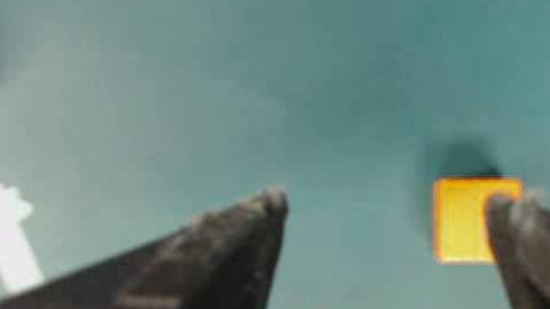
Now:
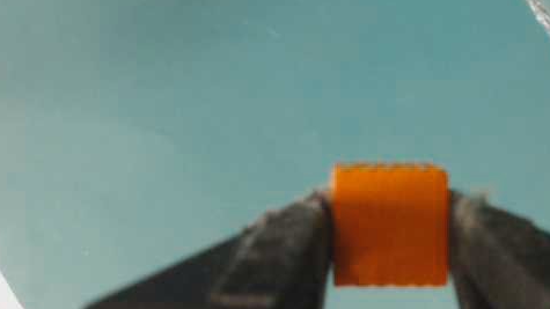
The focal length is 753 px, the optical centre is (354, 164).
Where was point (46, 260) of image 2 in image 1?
hidden
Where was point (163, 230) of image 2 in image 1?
hidden
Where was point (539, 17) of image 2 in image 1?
out of view
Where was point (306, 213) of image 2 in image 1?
on the gripper
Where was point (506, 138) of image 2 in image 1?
out of view
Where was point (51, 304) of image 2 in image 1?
out of view
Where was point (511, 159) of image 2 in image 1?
out of view
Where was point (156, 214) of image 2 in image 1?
hidden
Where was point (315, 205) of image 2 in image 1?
on the gripper
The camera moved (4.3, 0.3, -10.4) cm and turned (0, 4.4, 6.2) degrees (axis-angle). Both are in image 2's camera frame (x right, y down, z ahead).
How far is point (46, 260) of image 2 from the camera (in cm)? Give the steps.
Match in image 1: hidden, so can't triangulate
Depth by eye ≈ 34.7 cm
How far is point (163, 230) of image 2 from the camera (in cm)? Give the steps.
Match in image 1: hidden, so can't triangulate
Depth by eye ≈ 35.2 cm
